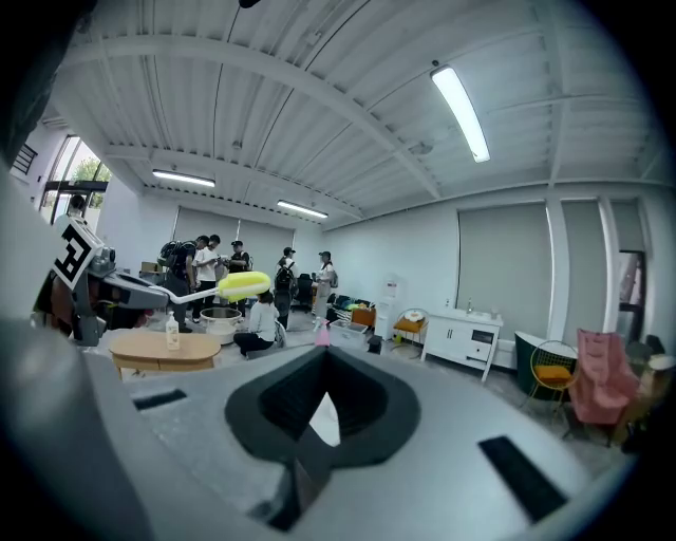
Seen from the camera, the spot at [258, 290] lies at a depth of 0.27 m.
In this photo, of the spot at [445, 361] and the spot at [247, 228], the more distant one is the spot at [247, 228].
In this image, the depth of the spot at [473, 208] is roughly 2.05 m.
